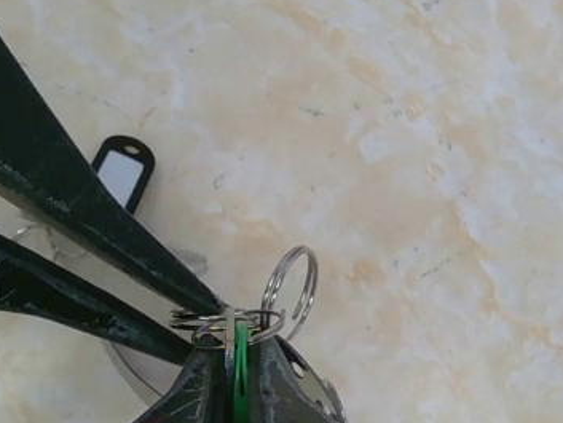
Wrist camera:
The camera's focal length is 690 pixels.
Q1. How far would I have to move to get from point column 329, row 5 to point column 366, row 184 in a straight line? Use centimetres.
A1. 8.2 cm

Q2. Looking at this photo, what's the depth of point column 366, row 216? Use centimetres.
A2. 29.9 cm

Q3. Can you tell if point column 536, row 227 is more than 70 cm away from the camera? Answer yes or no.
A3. No

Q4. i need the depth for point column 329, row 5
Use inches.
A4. 12.4 in

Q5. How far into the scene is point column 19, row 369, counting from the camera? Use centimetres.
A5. 24.9 cm

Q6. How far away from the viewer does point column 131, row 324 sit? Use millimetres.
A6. 131 mm

